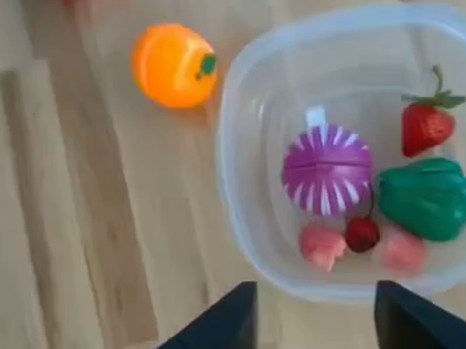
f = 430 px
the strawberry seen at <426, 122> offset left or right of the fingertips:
right by 7 centimetres
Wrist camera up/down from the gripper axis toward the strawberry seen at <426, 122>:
up
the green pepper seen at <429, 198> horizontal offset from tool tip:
right by 7 centimetres
